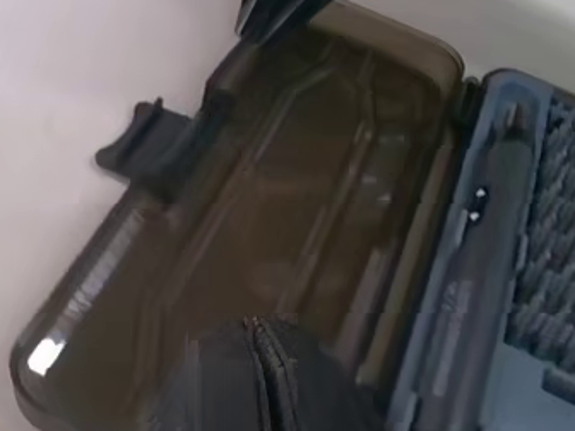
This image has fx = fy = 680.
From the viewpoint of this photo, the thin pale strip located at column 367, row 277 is 0.22 metres away.
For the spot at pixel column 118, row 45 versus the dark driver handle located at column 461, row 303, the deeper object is the spot at pixel column 118, row 45.
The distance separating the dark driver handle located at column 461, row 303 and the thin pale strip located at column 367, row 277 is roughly 0.03 metres.
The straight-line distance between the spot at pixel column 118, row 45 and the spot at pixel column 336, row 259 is 0.12 metres.
